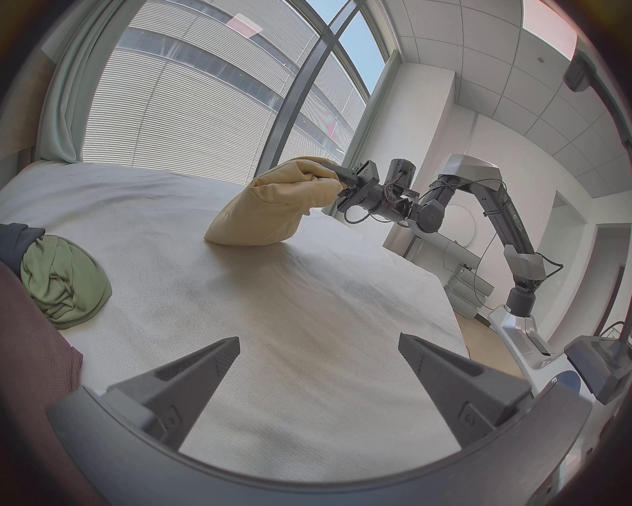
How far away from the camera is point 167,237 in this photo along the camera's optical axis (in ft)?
0.79

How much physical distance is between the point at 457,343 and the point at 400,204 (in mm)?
379

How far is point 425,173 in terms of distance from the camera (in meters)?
1.96

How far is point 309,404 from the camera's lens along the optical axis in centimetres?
12.6

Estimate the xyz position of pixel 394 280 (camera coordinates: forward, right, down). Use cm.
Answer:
(53.1, 25.9, 9.1)

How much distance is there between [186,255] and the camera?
0.755 feet

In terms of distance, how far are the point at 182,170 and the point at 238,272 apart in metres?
1.12

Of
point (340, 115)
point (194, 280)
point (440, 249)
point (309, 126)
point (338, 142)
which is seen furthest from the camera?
point (440, 249)

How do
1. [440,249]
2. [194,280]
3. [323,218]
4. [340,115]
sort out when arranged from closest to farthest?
[194,280] < [323,218] < [340,115] < [440,249]

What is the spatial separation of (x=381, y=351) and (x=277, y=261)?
25.0 cm

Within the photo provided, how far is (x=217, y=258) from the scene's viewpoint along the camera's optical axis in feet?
0.86

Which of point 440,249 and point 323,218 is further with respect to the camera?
point 440,249

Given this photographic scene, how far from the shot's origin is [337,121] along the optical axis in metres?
1.61

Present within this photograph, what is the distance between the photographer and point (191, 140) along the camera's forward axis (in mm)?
801

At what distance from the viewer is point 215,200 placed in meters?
0.54

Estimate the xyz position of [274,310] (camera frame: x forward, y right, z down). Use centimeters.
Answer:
(22.2, -5.6, 7.7)

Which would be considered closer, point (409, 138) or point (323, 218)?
point (323, 218)

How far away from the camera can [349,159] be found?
73.18 inches

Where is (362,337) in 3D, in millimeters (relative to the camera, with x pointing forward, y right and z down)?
(240, 71, 129)

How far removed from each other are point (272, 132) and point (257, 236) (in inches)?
53.89

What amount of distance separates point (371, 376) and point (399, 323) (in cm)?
16.8

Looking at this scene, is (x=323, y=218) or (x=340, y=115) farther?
(x=340, y=115)

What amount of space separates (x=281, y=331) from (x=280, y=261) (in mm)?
178
